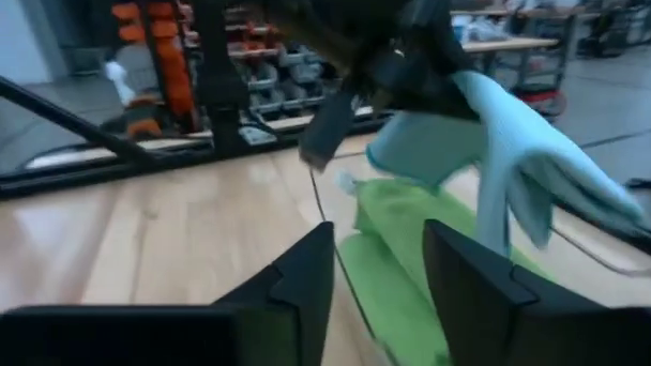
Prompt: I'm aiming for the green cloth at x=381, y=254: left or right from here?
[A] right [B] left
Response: [A] right

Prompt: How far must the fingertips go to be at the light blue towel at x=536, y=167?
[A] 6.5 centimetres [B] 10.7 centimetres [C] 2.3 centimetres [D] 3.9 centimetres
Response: [B] 10.7 centimetres

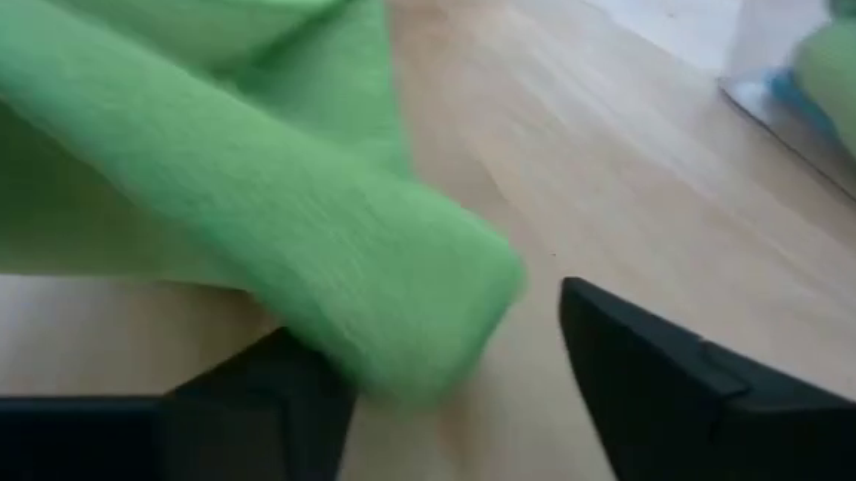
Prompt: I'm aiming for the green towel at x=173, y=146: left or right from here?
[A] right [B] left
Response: [B] left

